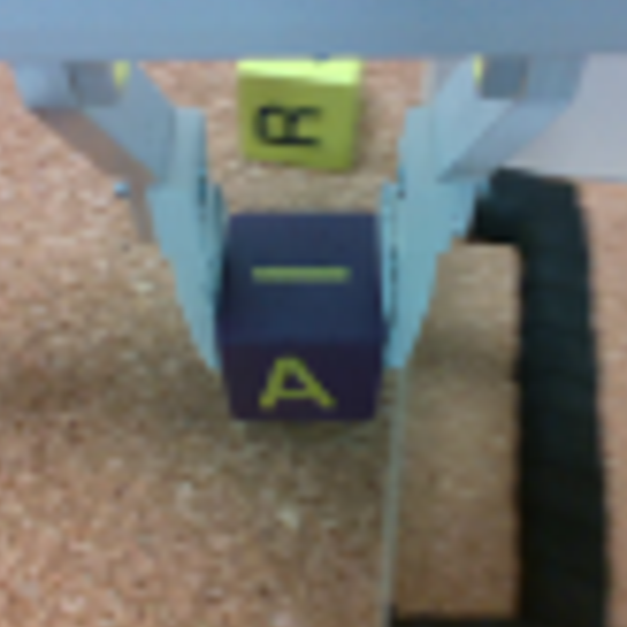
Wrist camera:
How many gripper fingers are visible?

Two

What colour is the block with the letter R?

Yellow-green

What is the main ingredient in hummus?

Chickpeas

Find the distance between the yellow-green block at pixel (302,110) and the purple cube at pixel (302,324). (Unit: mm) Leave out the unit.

76

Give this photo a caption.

A gripper's fingers sit either side of a lettered cube on a speckled surface.

